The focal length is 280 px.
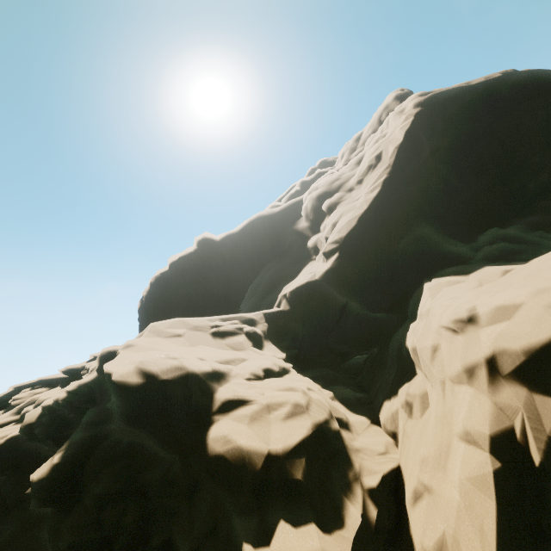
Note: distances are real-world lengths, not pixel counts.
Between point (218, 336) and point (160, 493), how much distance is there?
6.26m

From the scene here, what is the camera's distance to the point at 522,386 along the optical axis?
5.50 metres

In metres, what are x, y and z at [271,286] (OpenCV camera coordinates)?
(-0.31, 0.85, 21.88)

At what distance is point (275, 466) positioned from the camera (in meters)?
5.82

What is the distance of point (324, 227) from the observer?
2050 centimetres

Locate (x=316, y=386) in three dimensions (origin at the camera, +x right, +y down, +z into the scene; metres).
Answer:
(1.46, 3.94, 9.81)

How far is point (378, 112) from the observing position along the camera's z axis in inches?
1251

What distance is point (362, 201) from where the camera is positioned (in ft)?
56.4

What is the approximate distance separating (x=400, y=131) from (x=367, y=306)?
45.7ft

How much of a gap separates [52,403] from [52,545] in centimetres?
524

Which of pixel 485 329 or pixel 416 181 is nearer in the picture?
pixel 485 329

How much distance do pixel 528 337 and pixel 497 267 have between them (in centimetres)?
427

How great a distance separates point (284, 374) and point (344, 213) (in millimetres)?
11698

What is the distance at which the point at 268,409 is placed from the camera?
24.1 ft

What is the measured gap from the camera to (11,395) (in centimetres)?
1767

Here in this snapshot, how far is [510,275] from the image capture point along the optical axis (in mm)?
8234

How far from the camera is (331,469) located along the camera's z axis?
6.62m

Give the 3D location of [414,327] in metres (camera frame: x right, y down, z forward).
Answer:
(4.57, 1.71, 9.06)

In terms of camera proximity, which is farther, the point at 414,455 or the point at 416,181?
the point at 416,181

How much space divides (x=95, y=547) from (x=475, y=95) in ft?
93.4

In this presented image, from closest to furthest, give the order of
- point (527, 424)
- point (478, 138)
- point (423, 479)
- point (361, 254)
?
point (527, 424), point (423, 479), point (361, 254), point (478, 138)

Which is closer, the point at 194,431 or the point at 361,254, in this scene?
the point at 194,431

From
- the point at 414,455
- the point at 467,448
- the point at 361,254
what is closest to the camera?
the point at 467,448
